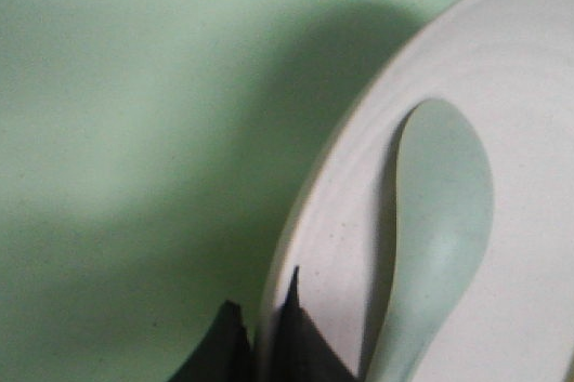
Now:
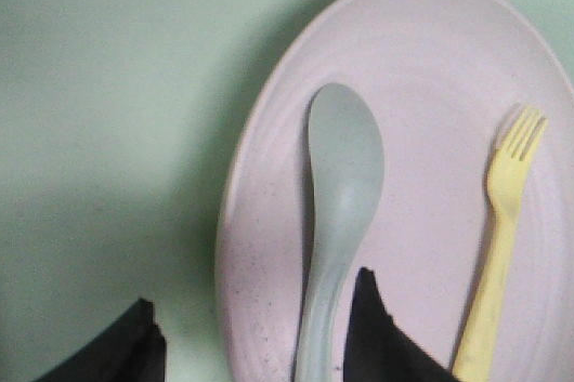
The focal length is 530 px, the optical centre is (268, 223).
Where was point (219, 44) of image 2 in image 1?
[173, 31]
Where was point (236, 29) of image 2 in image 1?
[192, 16]
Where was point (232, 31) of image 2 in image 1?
[187, 18]
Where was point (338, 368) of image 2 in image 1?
hidden
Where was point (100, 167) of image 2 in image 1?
[37, 154]
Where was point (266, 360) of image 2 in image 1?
hidden
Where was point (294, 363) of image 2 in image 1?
hidden
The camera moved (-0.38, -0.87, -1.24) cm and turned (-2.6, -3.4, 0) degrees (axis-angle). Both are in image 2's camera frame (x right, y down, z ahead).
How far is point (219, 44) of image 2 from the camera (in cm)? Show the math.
In image 1: (173, 31)
Lens distortion: small
Corrected for the turn = (173, 31) rotated by (2.6, 3.4, 0) degrees = (204, 5)
Shift in y = 5 - 44 = -39 px
Pixels from centre = 5 - 223 = -218 px
Depth = (focal length · move down - pixels from centre · move ahead) / shift = (530 · (-0.87) - (-218) · (-1.24)) / (-39) = (-461.1 - 270.32) / (-39) = -731.42 / (-39) = 18.8 cm
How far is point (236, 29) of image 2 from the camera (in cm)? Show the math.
In image 1: (192, 16)
Lens distortion: small
Corrected for the turn = (192, 16) rotated by (2.6, 3.4, 0) degrees = (223, -11)
Shift in y = -11 - 29 = -40 px
Pixels from centre = -11 - 223 = -234 px
Depth = (focal length · move down - pixels from centre · move ahead) / shift = (530 · (-0.87) - (-234) · (-1.24)) / (-40) = (-461.1 - 290.16) / (-40) = -751.26 / (-40) = 18.8 cm
